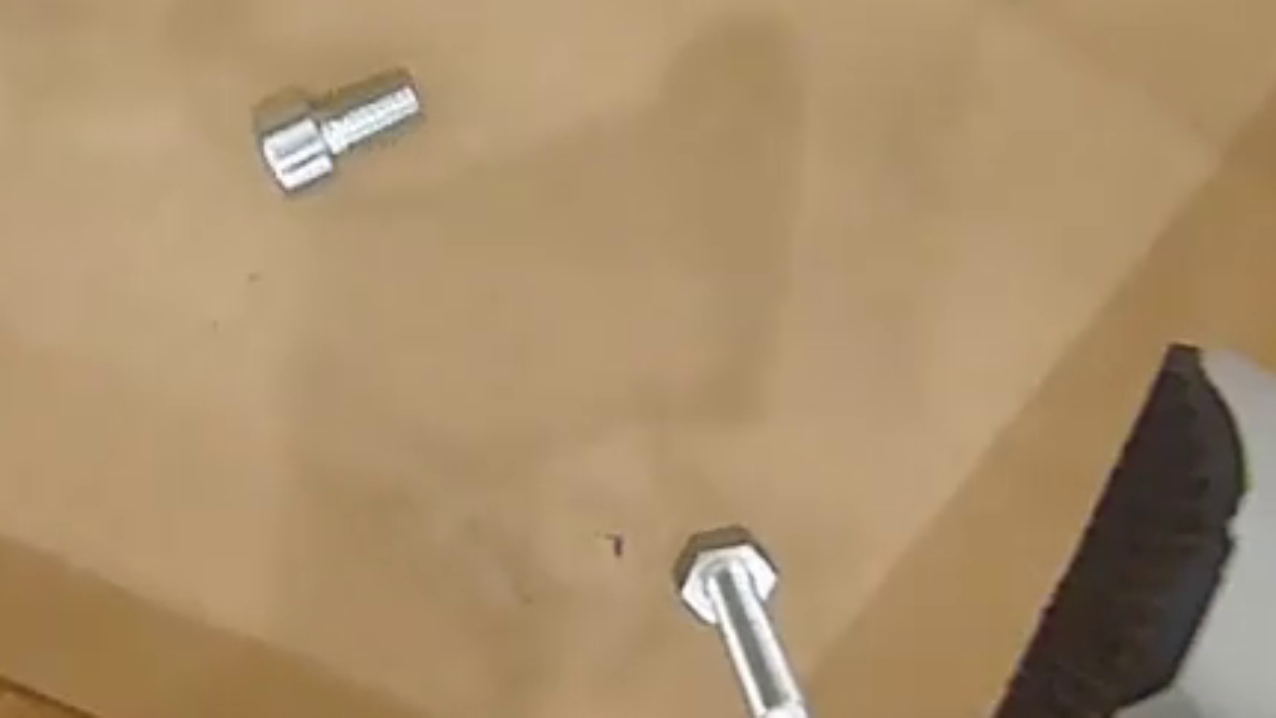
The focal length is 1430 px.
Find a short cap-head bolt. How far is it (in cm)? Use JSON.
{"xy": [336, 123], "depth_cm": 19.2}
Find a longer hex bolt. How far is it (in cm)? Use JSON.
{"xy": [743, 630], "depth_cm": 21.4}
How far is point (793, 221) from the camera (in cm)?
20.5
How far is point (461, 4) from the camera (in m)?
0.19
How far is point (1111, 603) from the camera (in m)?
0.10
